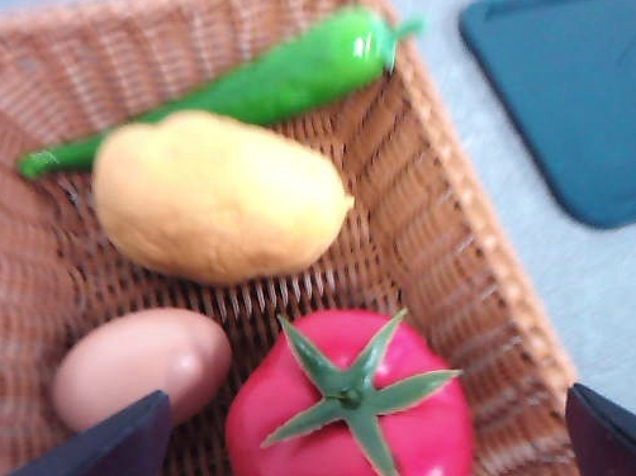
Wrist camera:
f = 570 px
the green pepper lateral side relative to the gripper - Left.
Wrist camera up/down from the gripper's centerline toward the red tomato - Down.
sideways alignment to the yellow-orange fruit - Left by 55mm.
fingertips to the brown egg - 107mm.
sideways move to the wicker basket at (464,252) - Right by 35mm.
range to the wicker basket - 220mm.
in-hand camera vertical offset from the gripper's centerline to the green pepper - Up by 56mm.
